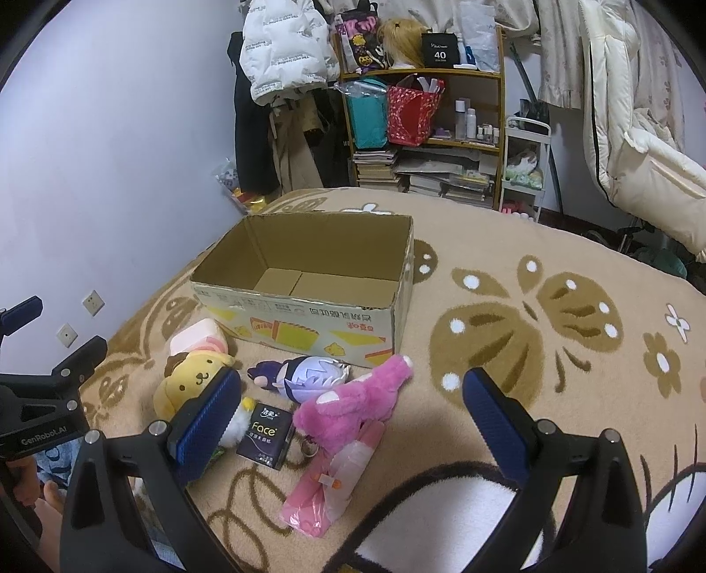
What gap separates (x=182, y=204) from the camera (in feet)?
3.46

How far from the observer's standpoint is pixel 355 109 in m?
0.94

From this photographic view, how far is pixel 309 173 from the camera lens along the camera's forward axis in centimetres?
119.8

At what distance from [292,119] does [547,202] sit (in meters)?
1.32

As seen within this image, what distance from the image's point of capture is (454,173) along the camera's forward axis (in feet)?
3.46

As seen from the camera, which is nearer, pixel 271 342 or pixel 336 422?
pixel 336 422

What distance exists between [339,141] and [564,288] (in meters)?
1.21

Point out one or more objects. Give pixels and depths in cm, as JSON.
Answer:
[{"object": "pink-and-white cake-roll plush", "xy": [199, 337], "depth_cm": 29.4}, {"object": "pink plastic pack", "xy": [327, 485], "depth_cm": 19.7}, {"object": "shelf", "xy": [463, 144], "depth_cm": 93.4}, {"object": "pink plush", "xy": [353, 403], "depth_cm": 20.8}, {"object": "purple-haired doll", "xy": [305, 375], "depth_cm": 24.3}, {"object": "yellow dog plush", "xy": [190, 381], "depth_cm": 23.9}]

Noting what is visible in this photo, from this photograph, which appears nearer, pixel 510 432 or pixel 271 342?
pixel 510 432

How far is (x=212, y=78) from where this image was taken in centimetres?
87.9

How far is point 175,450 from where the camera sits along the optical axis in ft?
0.18

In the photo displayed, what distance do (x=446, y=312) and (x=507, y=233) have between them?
24.5 centimetres

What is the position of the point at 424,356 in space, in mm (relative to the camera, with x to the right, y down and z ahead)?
(83, 74, 301)

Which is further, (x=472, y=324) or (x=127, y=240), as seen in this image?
(x=127, y=240)

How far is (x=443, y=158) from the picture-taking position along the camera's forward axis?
107.4cm

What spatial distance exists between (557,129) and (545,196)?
37.6cm

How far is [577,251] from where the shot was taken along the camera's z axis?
38.9 centimetres

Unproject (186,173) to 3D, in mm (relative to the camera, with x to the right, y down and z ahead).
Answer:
(-776, -555, 1012)
